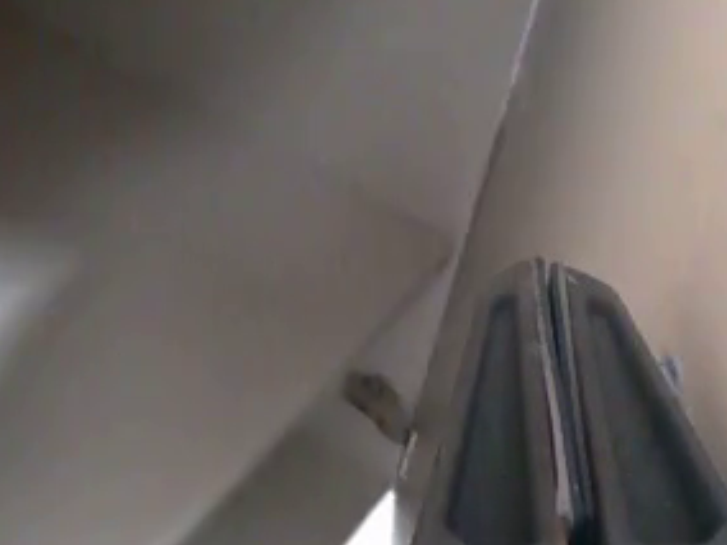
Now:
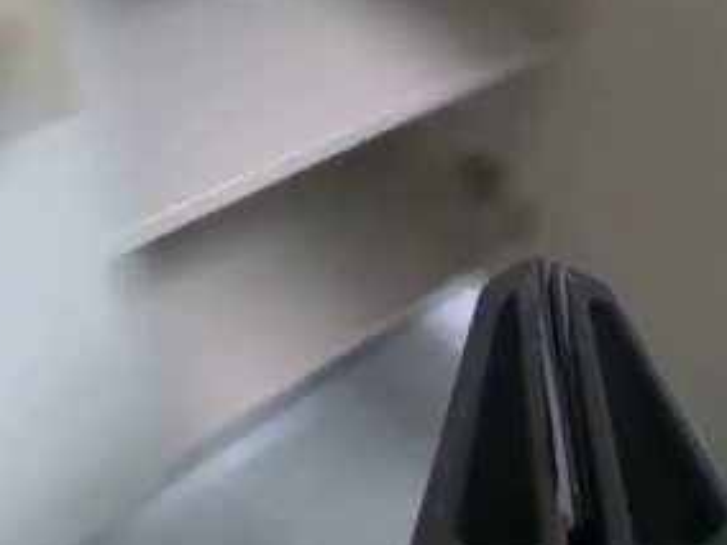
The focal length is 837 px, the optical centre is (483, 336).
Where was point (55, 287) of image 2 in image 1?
out of view
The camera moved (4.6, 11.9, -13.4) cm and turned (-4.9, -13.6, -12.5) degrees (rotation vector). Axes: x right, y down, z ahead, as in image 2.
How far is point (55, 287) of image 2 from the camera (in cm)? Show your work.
In image 1: out of view, so can't triangulate
Depth by eye ≈ 39.9 cm
